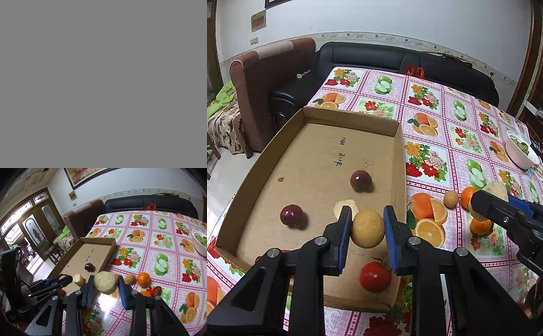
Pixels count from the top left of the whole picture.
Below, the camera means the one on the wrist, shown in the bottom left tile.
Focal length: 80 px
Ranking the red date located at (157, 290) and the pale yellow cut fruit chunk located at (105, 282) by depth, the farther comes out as the red date.
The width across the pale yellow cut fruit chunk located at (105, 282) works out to 3.4 centimeters.
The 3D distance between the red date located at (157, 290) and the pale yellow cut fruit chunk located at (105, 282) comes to 13.5 centimeters.
